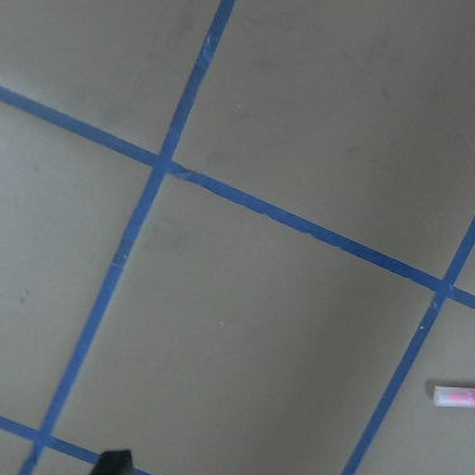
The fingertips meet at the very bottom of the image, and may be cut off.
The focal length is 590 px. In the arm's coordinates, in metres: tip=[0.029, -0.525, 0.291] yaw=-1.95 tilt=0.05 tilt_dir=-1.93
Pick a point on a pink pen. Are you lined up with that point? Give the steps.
Pink pen: pixel (447, 396)
Going straight down, the gripper lands at: (264, 280)
Error right in the image ~ 0.144 m
Error up in the image ~ -0.097 m
Image right, in the arm's axes = (cos(yaw), sin(yaw)) = (cos(-1.95), sin(-1.95)) = (-0.370, -0.929)
Image up, in the arm's axes = (-sin(yaw), cos(yaw)) = (0.929, -0.370)
Move = error right * image right + error up * image up = 0.144 * (-0.370, -0.929) + (-0.097) * (0.929, -0.370) = (-0.143, -0.098) m
New position = tip + move = (0.029, -0.525) + (-0.143, -0.098) = (-0.114, -0.623) m
Distance to move = sqrt((-0.143)**2 + (-0.098)**2) = 0.173 m
Lined up (within 0.02 m)? 0.173 >= 0.02, so no
